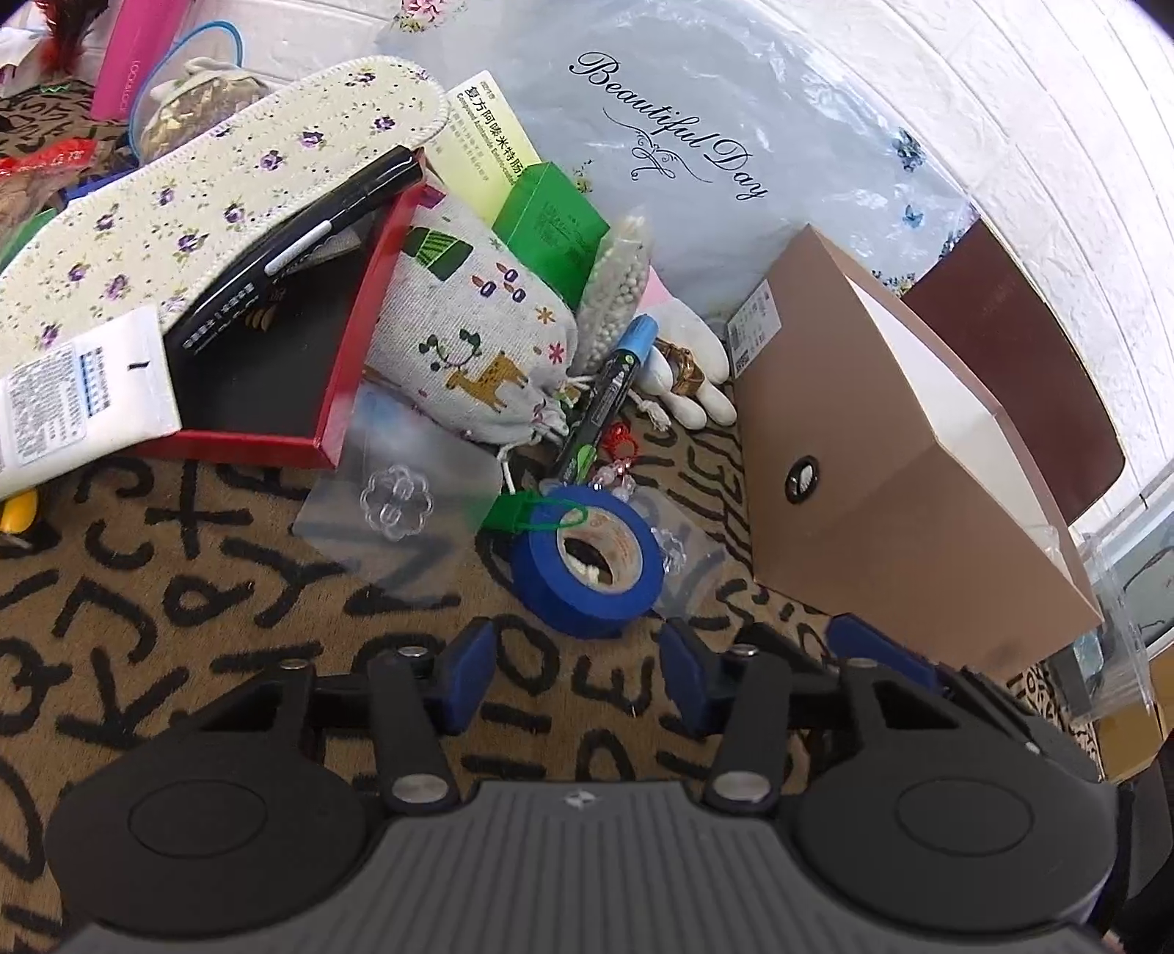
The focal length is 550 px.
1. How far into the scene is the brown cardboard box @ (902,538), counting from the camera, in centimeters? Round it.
Approximately 22 cm.
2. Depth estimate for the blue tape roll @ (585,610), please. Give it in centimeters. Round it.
Roughly 18 cm from the viewpoint.
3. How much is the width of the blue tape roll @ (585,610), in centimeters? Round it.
My estimate is 5 cm.
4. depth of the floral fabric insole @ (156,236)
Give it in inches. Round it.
Maybe 5 in.
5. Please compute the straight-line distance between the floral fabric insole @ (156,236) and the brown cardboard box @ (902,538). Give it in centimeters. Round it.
32 cm
